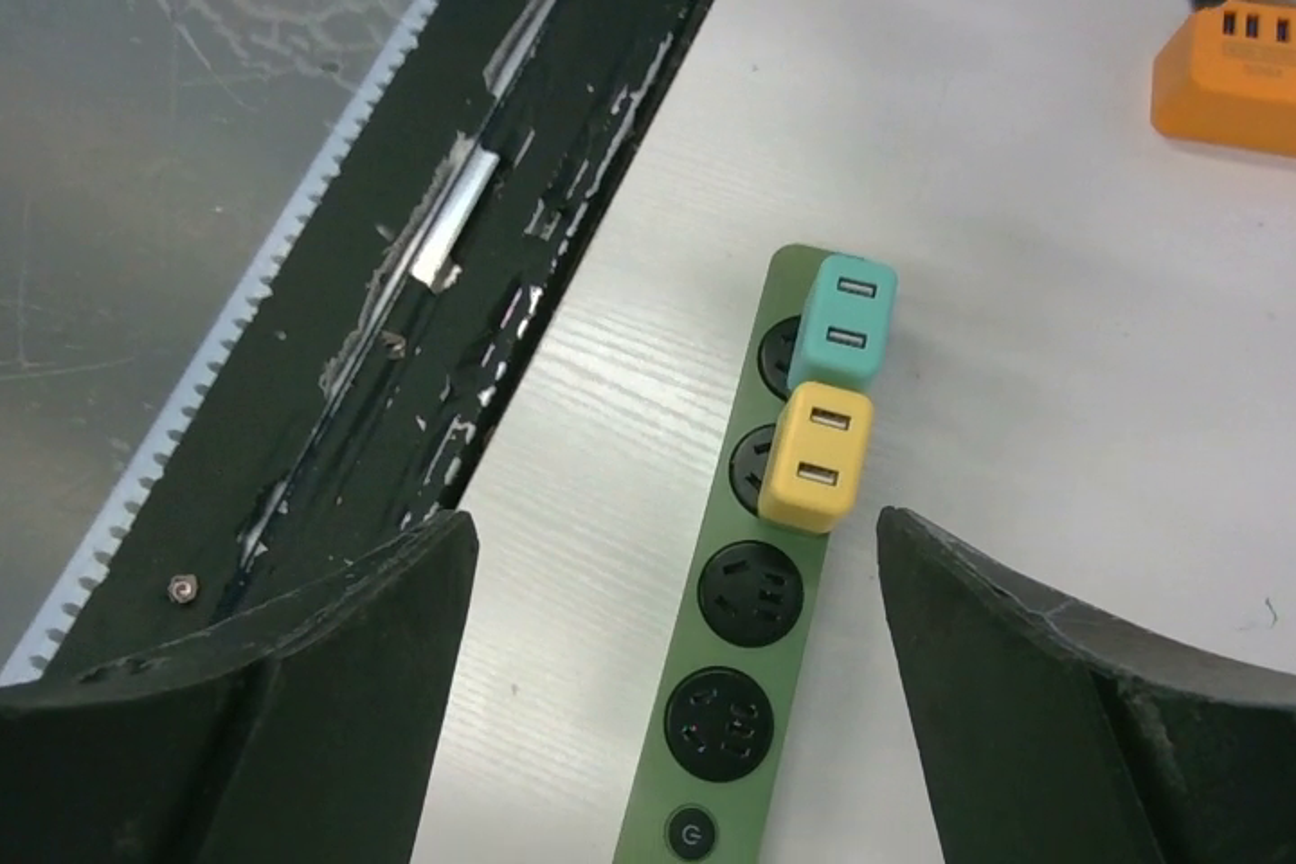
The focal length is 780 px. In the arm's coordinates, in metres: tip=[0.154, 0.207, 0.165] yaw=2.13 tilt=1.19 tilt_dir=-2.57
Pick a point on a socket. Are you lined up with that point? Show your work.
Socket: at (749, 576)
Spot straight below the gripper: (682, 591)
Error right in the picture ≈ 0.023 m
Error up in the picture ≈ 0.005 m
Picture right, in the arm's axes = (cos(yaw), sin(yaw)) = (cos(2.13), sin(2.13)) = (-0.531, 0.848)
Picture up, in the arm's axes = (-sin(yaw), cos(yaw)) = (-0.848, -0.531)
Move = error right × picture right + error up × picture up = 0.023 × (-0.531, 0.848) + 0.005 × (-0.848, -0.531) = (-0.016, 0.017) m
New position = tip + move = (0.154, 0.207) + (-0.016, 0.017) = (0.138, 0.224) m
Distance to move = √((-0.016)² + 0.017²) = 0.023 m
Lined up (within 0.02 m)? 0.023 ≥ 0.02, so no
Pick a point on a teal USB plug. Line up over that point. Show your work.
Teal USB plug: at (850, 301)
Spot straight below the gripper: (682, 591)
Error right in the picture ≈ 0.054 m
Error up in the picture ≈ 0.086 m
Picture right, in the arm's axes = (cos(yaw), sin(yaw)) = (cos(2.13), sin(2.13)) = (-0.531, 0.848)
Picture up, in the arm's axes = (-sin(yaw), cos(yaw)) = (-0.848, -0.531)
Move = error right × picture right + error up × picture up = 0.054 × (-0.531, 0.848) + 0.086 × (-0.848, -0.531) = (-0.102, 0.000) m
New position = tip + move = (0.154, 0.207) + (-0.102, 0.000) = (0.052, 0.207) m
Distance to move = √((-0.102)² + 0.000²) = 0.102 m
Lined up already (within 0.02 m)? 0.102 ≥ 0.02, so no
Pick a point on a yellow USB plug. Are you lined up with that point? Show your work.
Yellow USB plug: at (819, 449)
Spot straight below the gripper: (682, 591)
Error right in the picture ≈ 0.042 m
Error up in the picture ≈ 0.037 m
Picture right, in the arm's axes = (cos(yaw), sin(yaw)) = (cos(2.13), sin(2.13)) = (-0.531, 0.848)
Picture up, in the arm's axes = (-sin(yaw), cos(yaw)) = (-0.848, -0.531)
Move = error right × picture right + error up × picture up = 0.042 × (-0.531, 0.848) + 0.037 × (-0.848, -0.531) = (-0.054, 0.016) m
New position = tip + move = (0.154, 0.207) + (-0.054, 0.016) = (0.100, 0.223) m
Distance to move = √((-0.054)² + 0.016²) = 0.056 m
Lined up (within 0.02 m)? 0.056 ≥ 0.02, so no
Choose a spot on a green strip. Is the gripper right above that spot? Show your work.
Green strip: at (665, 787)
Spot straight below the gripper: (682, 591)
Error right in the picture ≈ -0.006 m
Error up in the picture ≈ -0.065 m
Picture right, in the arm's axes = (cos(yaw), sin(yaw)) = (cos(2.13), sin(2.13)) = (-0.531, 0.848)
Picture up, in the arm's axes = (-sin(yaw), cos(yaw)) = (-0.848, -0.531)
Move = error right × picture right + error up × picture up = -0.006 × (-0.531, 0.848) + (-0.065) × (-0.848, -0.531) = (0.058, 0.029) m
New position = tip + move = (0.154, 0.207) + (0.058, 0.029) = (0.212, 0.236) m
Distance to move = √(0.058² + 0.029²) = 0.065 m
Lined up (within 0.02 m)? 0.065 ≥ 0.02, so no
